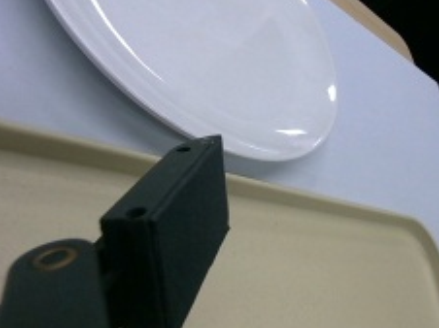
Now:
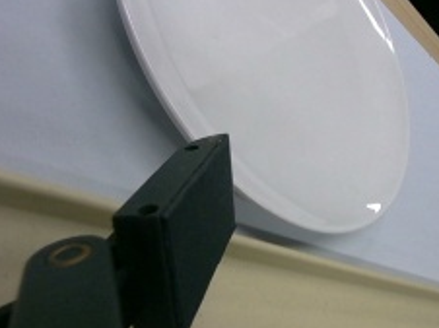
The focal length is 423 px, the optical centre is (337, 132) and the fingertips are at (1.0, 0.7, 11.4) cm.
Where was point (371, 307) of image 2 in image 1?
[323, 227]
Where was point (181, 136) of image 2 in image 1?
[122, 93]
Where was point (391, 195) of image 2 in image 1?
[325, 129]
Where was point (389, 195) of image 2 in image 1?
[323, 129]
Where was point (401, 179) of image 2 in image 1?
[332, 116]
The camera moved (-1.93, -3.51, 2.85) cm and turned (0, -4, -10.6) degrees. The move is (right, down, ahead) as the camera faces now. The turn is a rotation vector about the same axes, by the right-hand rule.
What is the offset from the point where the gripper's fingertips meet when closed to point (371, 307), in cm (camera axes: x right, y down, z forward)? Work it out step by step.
Match in image 1: (323, 227)
Lens distortion: small
Corrected for the turn = (323, 227) rotated by (0, 4, 10.6) degrees = (335, 225)
Parallax in y = 225 − 307 = -82 px
Pixels from centre = 225 − 132 = 93 px
Depth = (focal length × move down − pixels from centre × move ahead) ÷ parallax = (423 × (-3.51) − 93 × 2.85) ÷ (-82) = (-1484.73 − 265.05) ÷ (-82) = -1749.78 ÷ (-82) = 21.3 cm
Right of the camera = (x − centre x) × depth ÷ focal length = (371 − 337) × 21.3 ÷ 423 = 1.7 cm
Down from the camera = (y − centre y) × depth ÷ focal length = (307 − 132) × 21.3 ÷ 423 = 8.8 cm
Offset = (right, down, depth) − fingertips = (1.7, 8.8, 21.3) − (1.0, 0.7, 11.4) = (0.7, 8.1, 9.9) cm
Between the fingers? no
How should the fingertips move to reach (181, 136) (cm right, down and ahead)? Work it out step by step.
Match in image 1: (122, 93)
Lens distortion: small
Corrected for the turn = (122, 93) rotated by (0, 4, 10.6) degrees = (168, 59)
Parallax in y = 59 − 136 = -77 px
Pixels from centre = 59 − 132 = -73 px
Depth = (focal length × move down − pixels from centre × move ahead) ÷ parallax = (423 × (-3.51) − (-73) × 2.85) ÷ (-77) = (-1484.73 − (-208.05)) ÷ (-77) = -1276.68 ÷ (-77) = 16.6 cm
Right of the camera = (x − centre x) × depth ÷ focal length = (181 − 337) × 16.6 ÷ 423 = -6.1 cm
Down from the camera = (y − centre y) × depth ÷ focal length = (136 − 132) × 16.6 ÷ 423 = 0.2 cm
Offset = (right, down, depth) − fingertips = (-6.1, 0.2, 16.6) − (1.0, 0.7, 11.4) = (-7.1, -0.5, 5.2) cm
Between the fingers? no
